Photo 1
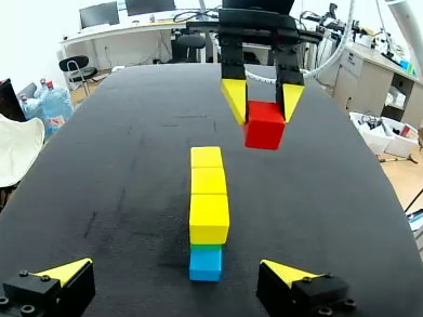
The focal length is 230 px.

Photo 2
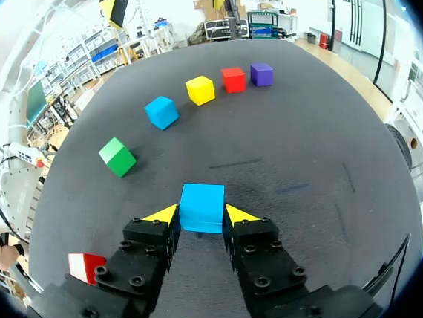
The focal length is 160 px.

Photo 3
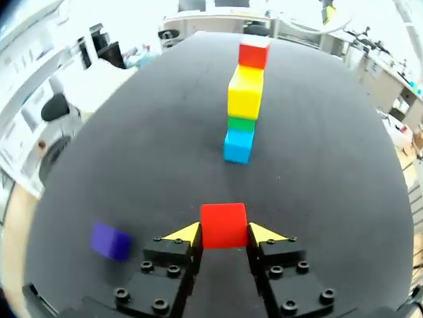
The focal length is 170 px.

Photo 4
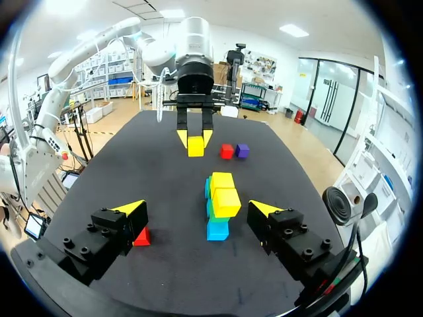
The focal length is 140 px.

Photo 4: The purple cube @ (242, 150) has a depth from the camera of 40 centimeters.
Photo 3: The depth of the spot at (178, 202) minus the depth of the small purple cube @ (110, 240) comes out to 5 centimeters.
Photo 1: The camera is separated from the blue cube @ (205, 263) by 20 centimeters.
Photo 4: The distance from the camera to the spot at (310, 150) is 212 centimeters.
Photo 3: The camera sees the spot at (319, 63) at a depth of 41 centimeters.
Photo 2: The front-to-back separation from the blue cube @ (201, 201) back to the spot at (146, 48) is 196 centimeters.
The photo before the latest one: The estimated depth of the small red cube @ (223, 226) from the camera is 10 centimeters.
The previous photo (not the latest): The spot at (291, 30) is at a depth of 187 centimeters.
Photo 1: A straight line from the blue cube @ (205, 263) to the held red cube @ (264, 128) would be 13 centimeters long.
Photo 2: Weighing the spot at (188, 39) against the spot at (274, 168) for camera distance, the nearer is the spot at (274, 168).
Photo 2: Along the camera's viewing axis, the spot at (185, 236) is 12 centimeters out.
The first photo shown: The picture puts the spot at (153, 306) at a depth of 19 centimeters.
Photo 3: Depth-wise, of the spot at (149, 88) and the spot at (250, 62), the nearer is the spot at (250, 62).
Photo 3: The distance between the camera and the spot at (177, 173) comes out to 20 centimeters.
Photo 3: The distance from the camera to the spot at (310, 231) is 14 centimeters.
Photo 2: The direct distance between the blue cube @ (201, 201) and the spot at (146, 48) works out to 299 centimeters.
